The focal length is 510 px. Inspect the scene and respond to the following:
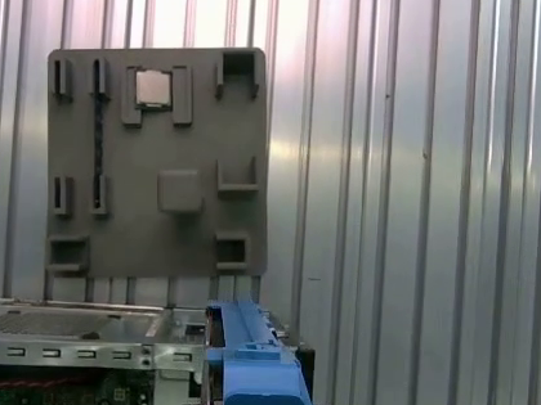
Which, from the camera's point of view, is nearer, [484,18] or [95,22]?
[95,22]

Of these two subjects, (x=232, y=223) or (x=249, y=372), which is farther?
(x=232, y=223)

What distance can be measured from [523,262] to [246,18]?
1.191 ft

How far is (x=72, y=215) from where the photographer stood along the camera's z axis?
0.47 m

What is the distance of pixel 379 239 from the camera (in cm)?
51.1

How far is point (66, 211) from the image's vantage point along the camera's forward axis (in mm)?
453

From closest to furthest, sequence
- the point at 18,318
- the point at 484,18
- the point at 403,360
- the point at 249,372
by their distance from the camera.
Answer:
the point at 249,372 → the point at 18,318 → the point at 403,360 → the point at 484,18

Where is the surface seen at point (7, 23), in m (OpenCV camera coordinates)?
(-0.257, -0.175, 0.482)

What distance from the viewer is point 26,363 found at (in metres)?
0.30

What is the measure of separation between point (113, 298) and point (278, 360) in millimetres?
375

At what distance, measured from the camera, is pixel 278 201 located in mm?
501

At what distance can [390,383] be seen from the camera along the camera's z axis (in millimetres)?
502

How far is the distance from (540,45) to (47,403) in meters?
0.59

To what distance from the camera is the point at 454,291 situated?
0.52 metres

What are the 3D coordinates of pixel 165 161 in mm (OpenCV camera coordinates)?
(-100, -39, 482)

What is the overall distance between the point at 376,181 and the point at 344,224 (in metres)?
0.05

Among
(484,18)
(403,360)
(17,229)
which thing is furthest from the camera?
(484,18)

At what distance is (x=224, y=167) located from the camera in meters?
0.49

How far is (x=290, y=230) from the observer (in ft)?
1.64

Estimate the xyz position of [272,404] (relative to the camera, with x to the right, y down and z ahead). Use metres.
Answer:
(0.000, 0.046, 0.116)

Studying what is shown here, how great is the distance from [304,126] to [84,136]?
0.21 metres

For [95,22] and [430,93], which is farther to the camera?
[430,93]

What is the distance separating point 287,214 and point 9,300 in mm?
277
